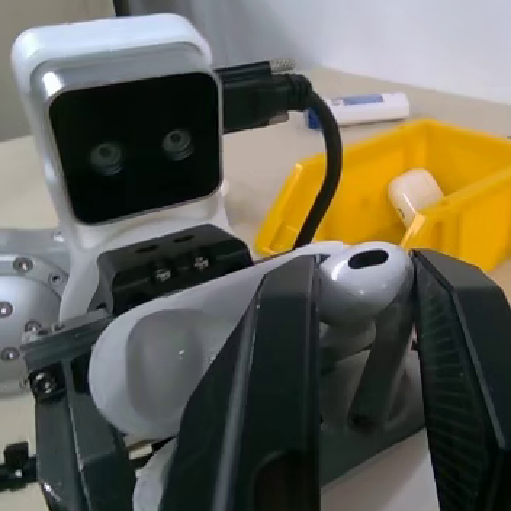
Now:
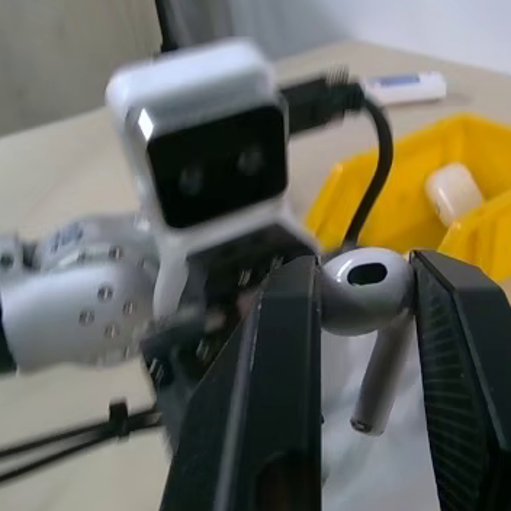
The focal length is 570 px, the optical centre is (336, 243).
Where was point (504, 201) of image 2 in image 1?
[468, 192]
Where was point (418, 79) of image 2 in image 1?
[382, 98]
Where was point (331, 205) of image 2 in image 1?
[290, 205]
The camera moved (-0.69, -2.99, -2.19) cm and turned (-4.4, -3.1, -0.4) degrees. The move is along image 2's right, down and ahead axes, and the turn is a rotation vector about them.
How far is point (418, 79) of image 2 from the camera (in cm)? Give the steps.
Match in image 1: (382, 98)
Lens distortion: small
Corrected for the turn = (382, 98) rotated by (4.4, 3.1, 0.4) degrees = (416, 50)
Shift in y = 50 - 79 = -29 px
Pixels from centre = 50 - 243 = -193 px
Depth = (focal length × move down - pixels from centre × move ahead) / shift = (570 × (-2.99) - (-193) × (-2.19)) / (-29) = (-1704.3 - 422.67) / (-29) = -2126.97 / (-29) = 73.3 cm
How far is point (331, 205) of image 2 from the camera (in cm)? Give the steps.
Match in image 1: (290, 205)
Lens distortion: small
Corrected for the turn = (290, 205) rotated by (4.4, 3.1, 0.4) degrees = (321, 161)
Shift in y = 161 - 205 = -44 px
Pixels from centre = 161 - 243 = -82 px
Depth = (focal length × move down - pixels from centre × move ahead) / shift = (570 × (-2.99) - (-82) × (-2.19)) / (-44) = (-1704.3 - 179.58) / (-44) = -1883.88 / (-44) = 42.8 cm
